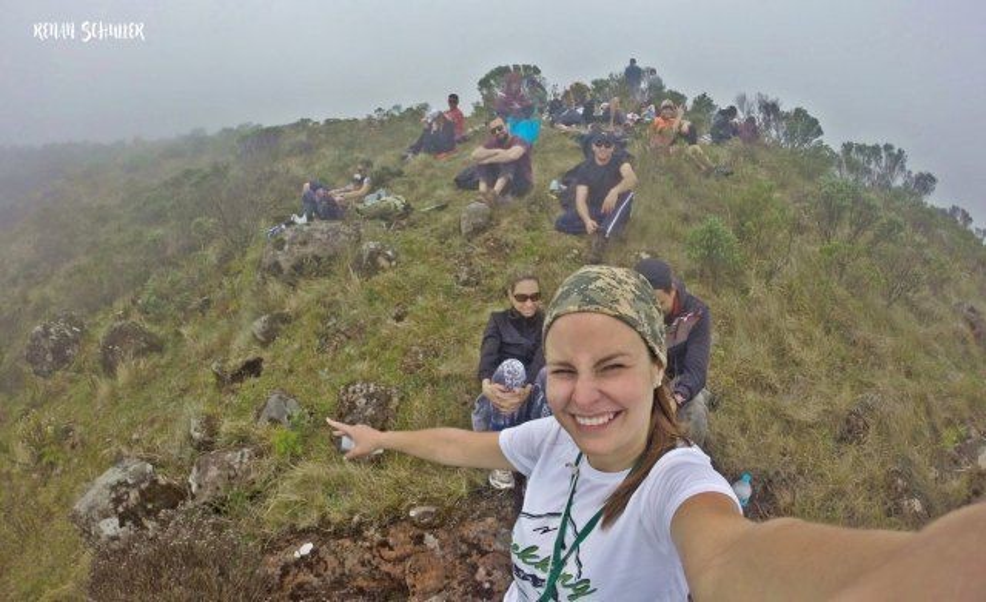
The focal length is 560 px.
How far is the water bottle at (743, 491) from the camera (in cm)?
388.1
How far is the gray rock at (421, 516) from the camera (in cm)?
386.9
